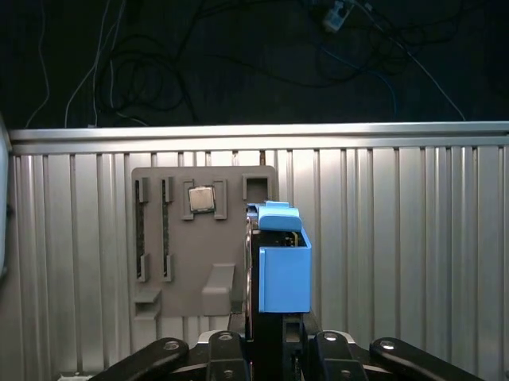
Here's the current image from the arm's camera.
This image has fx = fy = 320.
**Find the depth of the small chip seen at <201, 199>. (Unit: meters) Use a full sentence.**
The small chip seen at <201, 199> appears at a camera distance of 0.441 meters.

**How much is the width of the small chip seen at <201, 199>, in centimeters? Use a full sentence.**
To grasp the small chip seen at <201, 199>, the gripper must open about 3.5 centimeters.

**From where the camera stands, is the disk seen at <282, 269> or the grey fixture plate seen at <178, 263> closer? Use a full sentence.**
Weighing the disk seen at <282, 269> against the grey fixture plate seen at <178, 263> for camera distance, the nearer is the disk.

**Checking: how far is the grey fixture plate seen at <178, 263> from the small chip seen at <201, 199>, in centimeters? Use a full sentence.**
The vector from the grey fixture plate seen at <178, 263> to the small chip seen at <201, 199> has a length of 10.0 centimeters.

